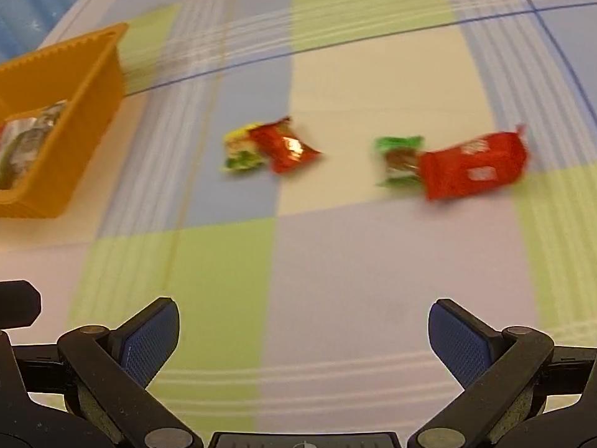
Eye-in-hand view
Moving the green-ended sweet at x=397, y=162 over to the red foil sweet at x=284, y=147 requires a horizontal shift in the frame to the left.
Moving the green-ended sweet at x=397, y=162 over to the yellow-green packet requires a horizontal shift in the frame to the left.
direction to move the red foil sweet at x=284, y=147 to reach the larger red wrapper, left or right: right
